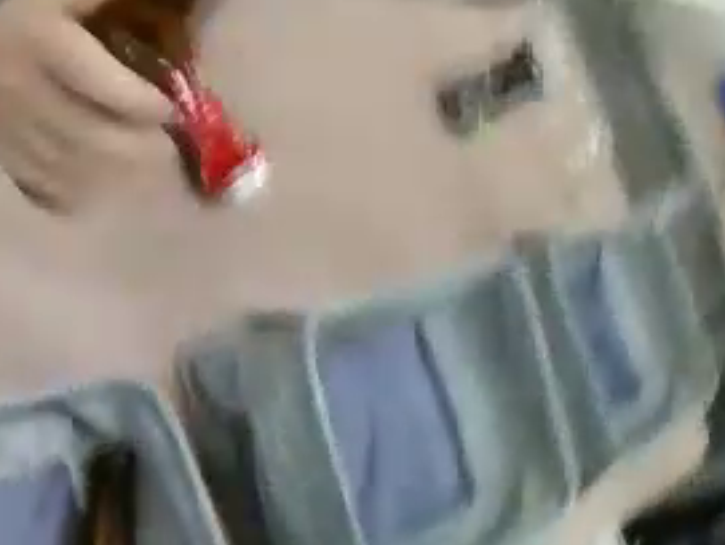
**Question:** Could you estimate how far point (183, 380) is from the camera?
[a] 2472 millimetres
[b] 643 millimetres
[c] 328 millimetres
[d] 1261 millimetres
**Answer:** b

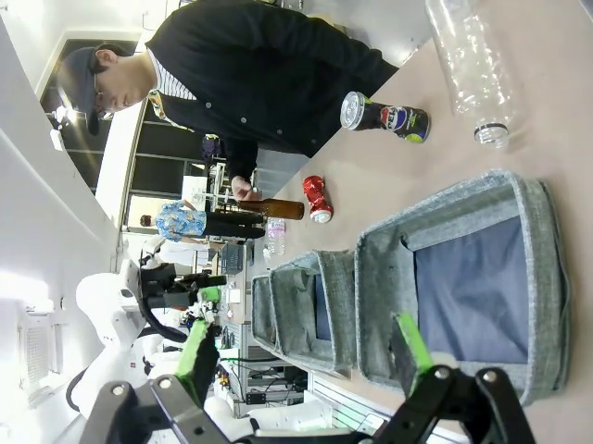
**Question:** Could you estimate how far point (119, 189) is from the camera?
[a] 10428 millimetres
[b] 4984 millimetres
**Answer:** b

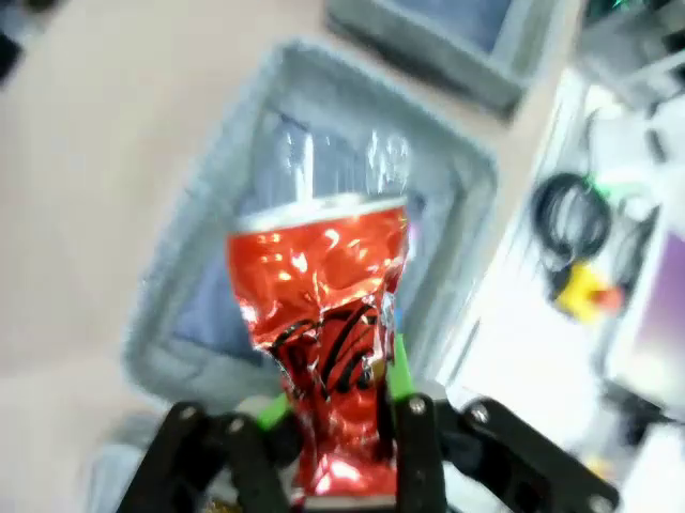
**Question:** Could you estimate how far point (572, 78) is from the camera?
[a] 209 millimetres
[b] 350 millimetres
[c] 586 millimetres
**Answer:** c

